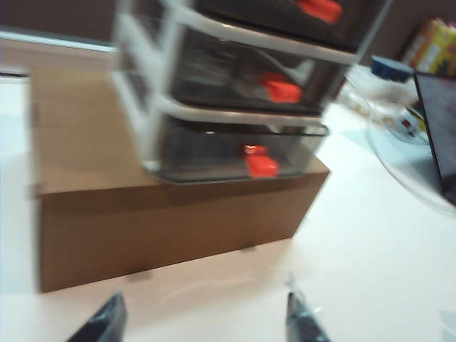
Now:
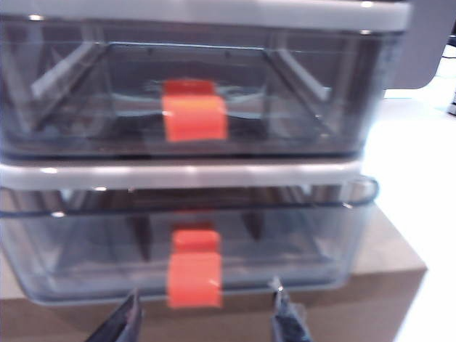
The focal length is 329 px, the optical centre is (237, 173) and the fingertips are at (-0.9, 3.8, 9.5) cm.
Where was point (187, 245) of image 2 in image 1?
[253, 152]
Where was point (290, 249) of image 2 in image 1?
[278, 161]
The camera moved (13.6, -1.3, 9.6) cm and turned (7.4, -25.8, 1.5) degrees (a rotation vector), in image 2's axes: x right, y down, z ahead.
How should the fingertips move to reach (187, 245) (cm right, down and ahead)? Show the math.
In image 1: (253, 152)
Lens distortion: small
Without the rotation = (253, 152) rotated by (-7.4, 25.8, -1.5) degrees = (416, 193)
Parallax in x = 416 - 187 = 229 px
Pixels from centre = 416 - 237 = 179 px
Depth = (focal length * move right - pixels from centre * move ahead) / parallax = (329 * 13.6 - 179 * 9.6) / 229 = (4474.4 - 1718.4) / 229 = 2756 / 229 = 12.0 cm
Right of the camera = (x - centre x) * depth / focal length = (187 - 237) * 12.0 / 329 = -1.8 cm
Down from the camera = (y - centre y) * depth / focal length = (245 - 173) * 12.0 / 329 = 2.6 cm
Offset = (right, down, depth) - fingertips = (-1.8, 2.6, 12.0) - (-0.9, 3.8, 9.5) = (-0.9, -1.2, 2.5) cm
Between the fingers? no
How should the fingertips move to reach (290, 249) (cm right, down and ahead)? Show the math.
In image 1: (278, 161)
Lens distortion: small
Without the rotation = (278, 161) rotated by (-7.4, 25.8, -1.5) degrees = (451, 203)
Parallax in x = 451 - 290 = 161 px
Pixels from centre = 451 - 237 = 214 px
Depth = (focal length * move right - pixels from centre * move ahead) / parallax = (329 * 13.6 - 214 * 9.6) / 161 = (4474.4 - 2054.4) / 161 = 2420 / 161 = 15.0 cm
Right of the camera = (x - centre x) * depth / focal length = (290 - 237) * 15.0 / 329 = 2.4 cm
Down from the camera = (y - centre y) * depth / focal length = (249 - 173) * 15.0 / 329 = 3.5 cm
Offset = (right, down, depth) - fingertips = (2.4, 3.5, 15.0) - (-0.9, 3.8, 9.5) = (3.3, -0.3, 5.5) cm
Between the fingers? no
